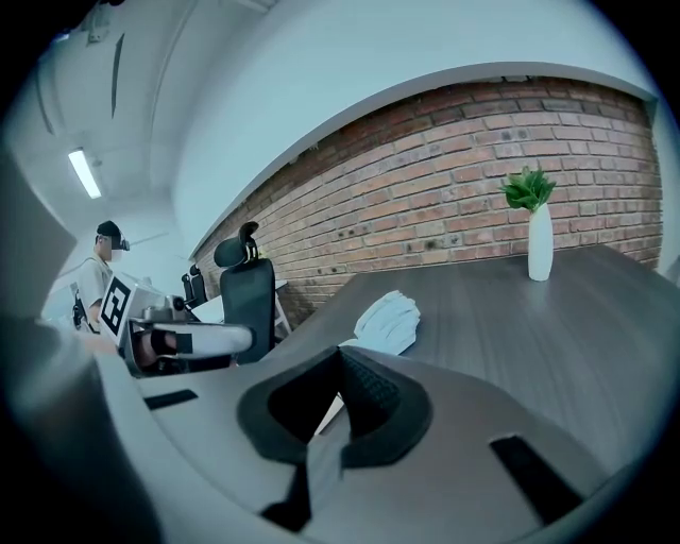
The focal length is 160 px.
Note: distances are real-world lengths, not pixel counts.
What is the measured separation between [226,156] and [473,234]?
1.55 m

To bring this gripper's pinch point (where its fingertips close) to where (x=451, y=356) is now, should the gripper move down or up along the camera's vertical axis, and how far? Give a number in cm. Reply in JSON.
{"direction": "down", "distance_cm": 10.8}

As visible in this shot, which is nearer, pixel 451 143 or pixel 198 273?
pixel 451 143

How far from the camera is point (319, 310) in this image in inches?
22.09

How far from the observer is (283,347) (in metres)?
0.40

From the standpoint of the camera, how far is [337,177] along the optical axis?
714 millimetres

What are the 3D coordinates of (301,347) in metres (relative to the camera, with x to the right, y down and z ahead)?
(-0.098, 0.212, 0.388)

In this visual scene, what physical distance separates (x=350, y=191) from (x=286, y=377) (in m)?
0.77

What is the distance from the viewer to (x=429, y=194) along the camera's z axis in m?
0.55

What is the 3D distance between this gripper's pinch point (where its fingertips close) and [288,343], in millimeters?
376

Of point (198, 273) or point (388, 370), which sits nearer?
point (388, 370)

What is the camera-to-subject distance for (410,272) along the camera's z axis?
639mm

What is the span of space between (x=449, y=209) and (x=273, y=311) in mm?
747

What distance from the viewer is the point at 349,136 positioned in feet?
2.00

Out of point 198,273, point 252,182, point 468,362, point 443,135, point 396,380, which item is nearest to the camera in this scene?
point 396,380

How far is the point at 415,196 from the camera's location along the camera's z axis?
57.5 cm

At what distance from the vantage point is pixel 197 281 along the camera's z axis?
2128 mm

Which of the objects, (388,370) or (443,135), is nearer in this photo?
(388,370)

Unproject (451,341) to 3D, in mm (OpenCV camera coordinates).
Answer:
(222, 147, 262)

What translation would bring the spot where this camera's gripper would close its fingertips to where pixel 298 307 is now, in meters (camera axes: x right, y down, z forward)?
(-0.315, 0.270, 1.124)

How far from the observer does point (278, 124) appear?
610 mm

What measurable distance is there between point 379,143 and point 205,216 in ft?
5.94

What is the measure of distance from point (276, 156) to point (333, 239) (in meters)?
0.52

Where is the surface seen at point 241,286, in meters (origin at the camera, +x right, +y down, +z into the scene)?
(-0.418, 0.084, 0.631)

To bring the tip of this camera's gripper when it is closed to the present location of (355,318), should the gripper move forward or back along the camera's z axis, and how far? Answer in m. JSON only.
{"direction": "forward", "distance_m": 0.348}

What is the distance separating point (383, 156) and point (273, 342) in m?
0.84

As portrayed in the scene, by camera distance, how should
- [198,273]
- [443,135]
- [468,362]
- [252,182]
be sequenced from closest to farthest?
[468,362]
[443,135]
[252,182]
[198,273]
